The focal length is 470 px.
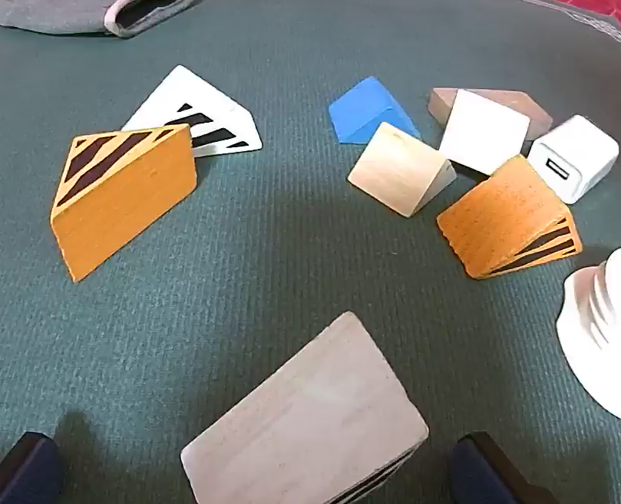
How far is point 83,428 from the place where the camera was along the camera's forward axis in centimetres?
10.7

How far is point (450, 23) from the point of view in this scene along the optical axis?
0.332 meters

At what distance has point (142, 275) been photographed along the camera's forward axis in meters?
0.143

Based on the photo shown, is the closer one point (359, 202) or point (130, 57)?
point (359, 202)

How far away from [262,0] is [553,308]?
30.5cm

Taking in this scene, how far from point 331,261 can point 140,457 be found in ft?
0.277

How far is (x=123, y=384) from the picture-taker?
0.385ft

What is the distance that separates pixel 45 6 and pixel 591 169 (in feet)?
1.216

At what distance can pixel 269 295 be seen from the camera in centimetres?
14.2

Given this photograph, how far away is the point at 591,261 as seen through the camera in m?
0.166

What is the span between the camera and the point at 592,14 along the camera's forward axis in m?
0.470

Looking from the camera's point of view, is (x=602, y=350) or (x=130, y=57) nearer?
(x=602, y=350)

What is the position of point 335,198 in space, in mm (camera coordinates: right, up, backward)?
(10, 20, -174)

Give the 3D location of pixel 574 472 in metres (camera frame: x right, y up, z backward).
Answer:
(0.078, -0.060, -0.109)

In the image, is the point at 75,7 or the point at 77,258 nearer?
the point at 77,258

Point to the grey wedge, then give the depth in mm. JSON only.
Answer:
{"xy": [305, 435], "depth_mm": 88}

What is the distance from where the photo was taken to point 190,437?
110 mm

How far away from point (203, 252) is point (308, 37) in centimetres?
19.1
